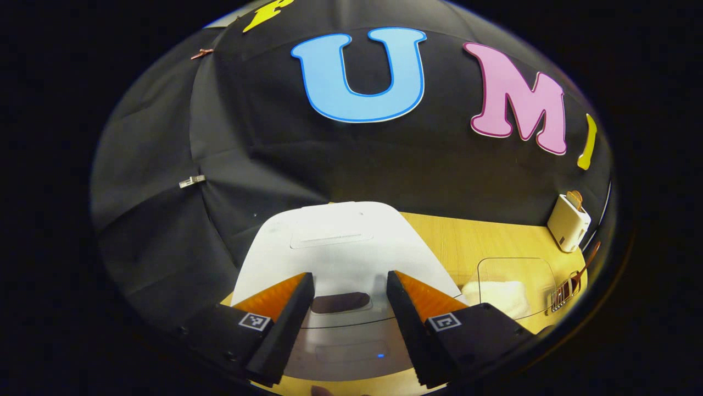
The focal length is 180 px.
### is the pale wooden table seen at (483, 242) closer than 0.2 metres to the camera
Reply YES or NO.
NO

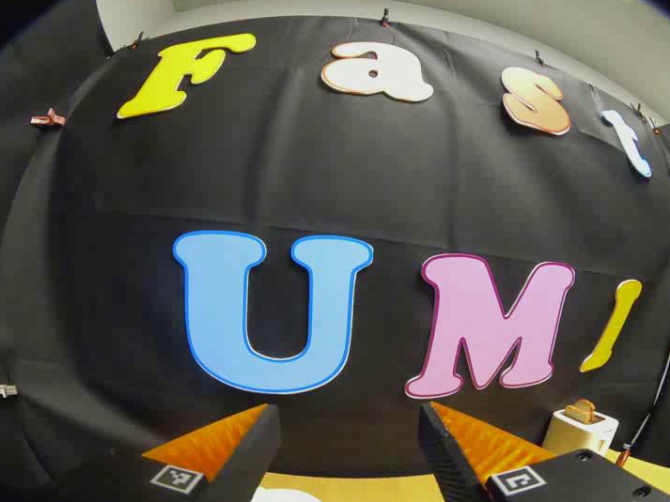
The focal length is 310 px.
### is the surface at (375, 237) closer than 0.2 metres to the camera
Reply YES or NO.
NO

